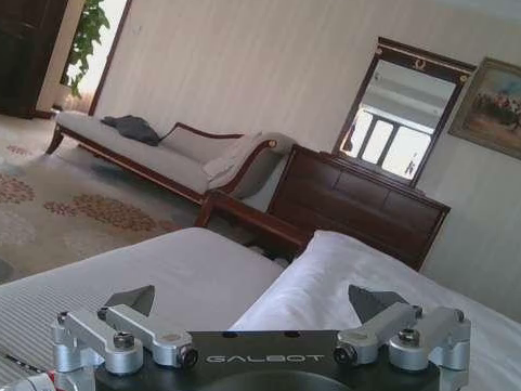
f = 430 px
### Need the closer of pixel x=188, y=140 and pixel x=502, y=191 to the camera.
pixel x=502, y=191

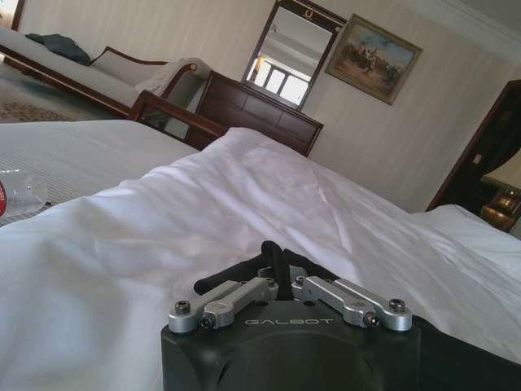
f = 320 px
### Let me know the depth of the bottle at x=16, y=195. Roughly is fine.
0.4 m

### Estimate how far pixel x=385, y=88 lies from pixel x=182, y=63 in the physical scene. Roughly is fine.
2.1 m

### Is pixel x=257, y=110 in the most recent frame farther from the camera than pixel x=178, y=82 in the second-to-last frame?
no

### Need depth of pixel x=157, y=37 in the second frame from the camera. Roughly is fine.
3.3 m

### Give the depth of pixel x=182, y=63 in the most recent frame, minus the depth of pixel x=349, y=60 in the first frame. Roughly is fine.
-0.8 m

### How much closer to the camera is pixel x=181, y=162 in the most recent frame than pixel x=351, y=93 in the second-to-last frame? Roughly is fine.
3.0 m

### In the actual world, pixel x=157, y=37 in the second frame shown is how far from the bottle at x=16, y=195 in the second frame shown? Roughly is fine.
3.4 m

